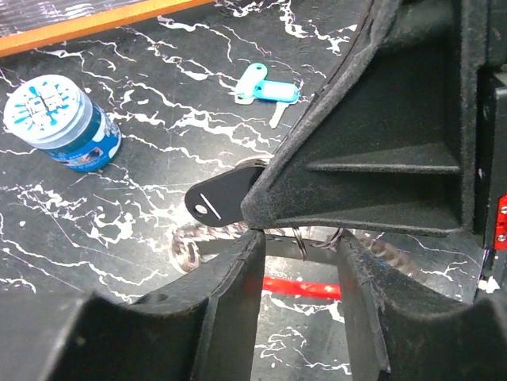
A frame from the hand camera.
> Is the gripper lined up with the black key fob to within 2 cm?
no
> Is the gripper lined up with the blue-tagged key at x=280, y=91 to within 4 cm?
no
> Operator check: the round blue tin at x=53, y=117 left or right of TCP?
left
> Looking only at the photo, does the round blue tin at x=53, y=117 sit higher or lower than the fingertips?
higher
